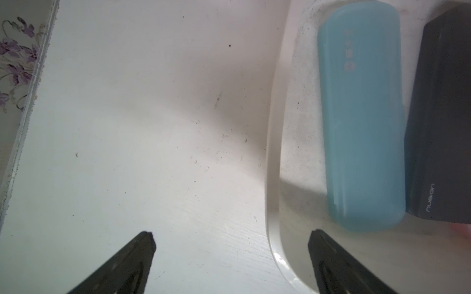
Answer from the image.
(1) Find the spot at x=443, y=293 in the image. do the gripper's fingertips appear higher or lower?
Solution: The gripper's fingertips are higher in the image.
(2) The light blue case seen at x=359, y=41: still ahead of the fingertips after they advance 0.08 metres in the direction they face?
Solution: yes
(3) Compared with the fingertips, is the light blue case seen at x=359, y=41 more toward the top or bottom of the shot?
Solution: The light blue case seen at x=359, y=41 is closer to the top edge than the fingertips.
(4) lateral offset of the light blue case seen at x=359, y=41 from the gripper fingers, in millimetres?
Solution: Estimate: 125 millimetres right.
